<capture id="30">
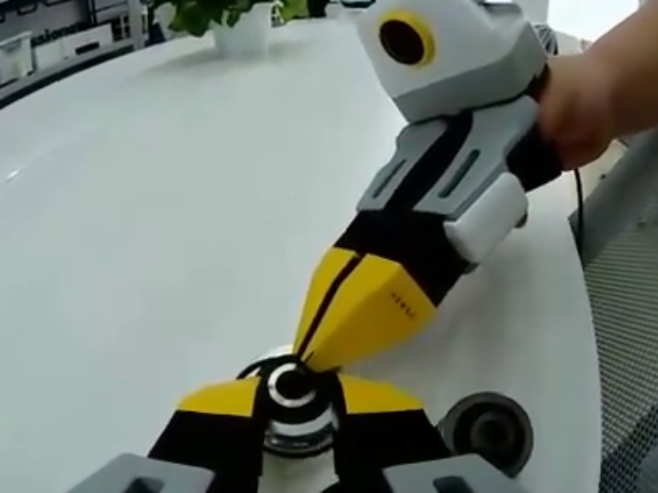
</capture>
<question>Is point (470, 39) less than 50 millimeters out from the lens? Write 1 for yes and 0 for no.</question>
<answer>0</answer>
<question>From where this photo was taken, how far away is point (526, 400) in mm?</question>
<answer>138 millimeters.</answer>
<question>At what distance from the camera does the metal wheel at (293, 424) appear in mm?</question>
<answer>116 millimeters.</answer>
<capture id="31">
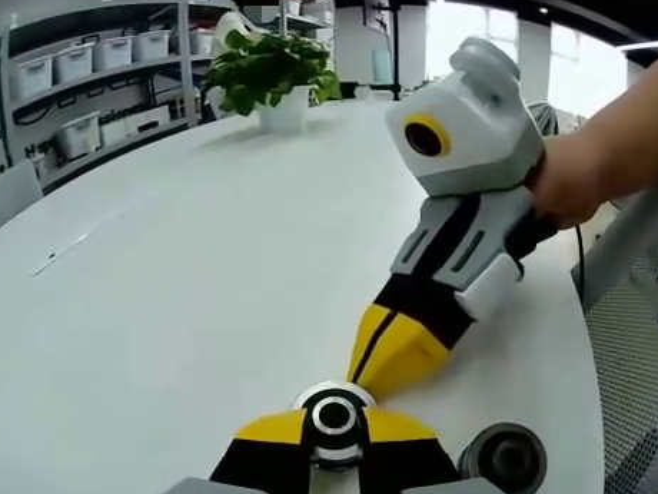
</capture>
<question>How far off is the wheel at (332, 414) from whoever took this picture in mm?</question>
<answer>121 millimeters.</answer>
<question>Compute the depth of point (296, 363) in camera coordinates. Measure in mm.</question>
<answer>167 millimeters.</answer>
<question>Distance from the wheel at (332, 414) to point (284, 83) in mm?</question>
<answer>740 millimeters.</answer>
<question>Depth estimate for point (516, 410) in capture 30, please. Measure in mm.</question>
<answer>116 millimeters.</answer>
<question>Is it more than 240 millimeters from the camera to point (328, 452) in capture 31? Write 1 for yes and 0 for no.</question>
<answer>0</answer>
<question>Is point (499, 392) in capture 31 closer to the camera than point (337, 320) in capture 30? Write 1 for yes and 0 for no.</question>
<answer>0</answer>
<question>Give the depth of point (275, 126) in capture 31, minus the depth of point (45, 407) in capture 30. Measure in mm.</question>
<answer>649 millimeters.</answer>
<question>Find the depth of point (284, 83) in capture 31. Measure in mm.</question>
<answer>671 millimeters.</answer>
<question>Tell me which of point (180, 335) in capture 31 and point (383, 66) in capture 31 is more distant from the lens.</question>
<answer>Point (383, 66) in capture 31.</answer>
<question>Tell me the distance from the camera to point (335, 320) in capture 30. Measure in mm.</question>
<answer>116 millimeters.</answer>
